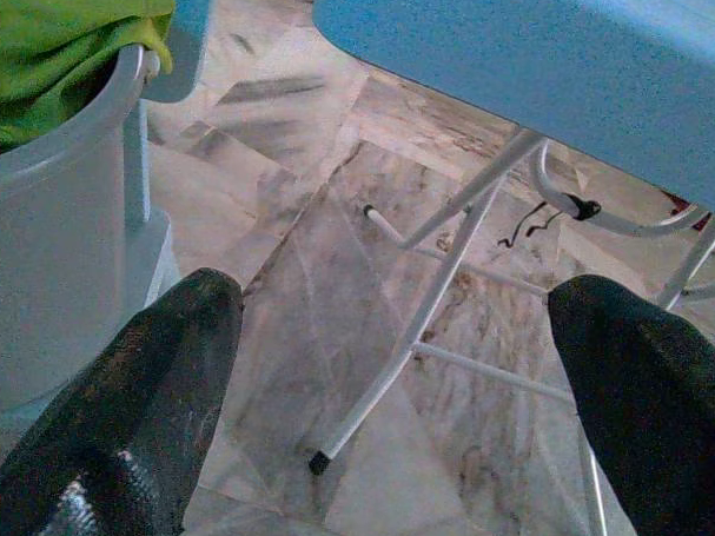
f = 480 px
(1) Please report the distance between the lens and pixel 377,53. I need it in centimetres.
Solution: 15.7
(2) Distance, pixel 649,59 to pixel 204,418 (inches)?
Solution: 6.2
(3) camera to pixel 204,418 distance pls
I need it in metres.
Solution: 0.082
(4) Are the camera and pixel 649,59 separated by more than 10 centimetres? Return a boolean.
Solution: true
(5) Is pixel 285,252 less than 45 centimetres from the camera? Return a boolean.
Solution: false
